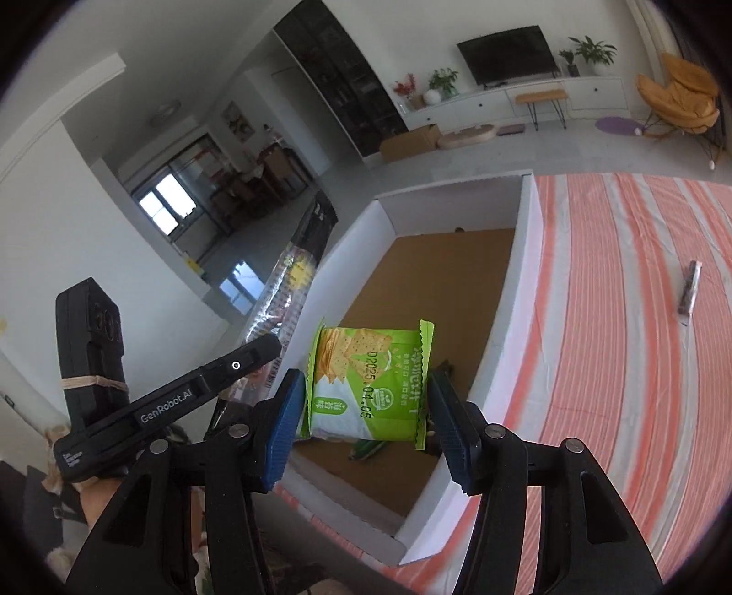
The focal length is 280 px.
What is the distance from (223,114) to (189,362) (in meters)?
4.573

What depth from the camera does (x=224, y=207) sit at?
180.53 inches

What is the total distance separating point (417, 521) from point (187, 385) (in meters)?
0.162

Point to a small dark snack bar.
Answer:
(690, 293)

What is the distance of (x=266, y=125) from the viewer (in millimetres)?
3762

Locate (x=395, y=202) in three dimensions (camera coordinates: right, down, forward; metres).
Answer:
(0.065, -0.191, 0.519)

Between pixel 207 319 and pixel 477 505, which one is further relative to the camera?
pixel 207 319

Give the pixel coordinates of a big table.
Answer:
[641, 321]

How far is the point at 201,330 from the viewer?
73.28 inches

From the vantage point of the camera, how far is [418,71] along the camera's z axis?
2170 millimetres

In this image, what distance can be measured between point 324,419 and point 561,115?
286.5 cm

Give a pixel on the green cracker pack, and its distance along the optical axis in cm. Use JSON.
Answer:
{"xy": [370, 385], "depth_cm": 11.3}

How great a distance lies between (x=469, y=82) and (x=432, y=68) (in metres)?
0.405

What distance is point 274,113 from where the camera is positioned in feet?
11.484

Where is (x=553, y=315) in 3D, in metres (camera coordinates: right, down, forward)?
(0.234, 0.016, 0.288)

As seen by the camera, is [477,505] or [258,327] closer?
[258,327]

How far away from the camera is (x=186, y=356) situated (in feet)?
5.823

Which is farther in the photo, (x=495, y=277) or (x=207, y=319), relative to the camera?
(x=207, y=319)

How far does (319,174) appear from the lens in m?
4.229

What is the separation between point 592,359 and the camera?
22.4 cm
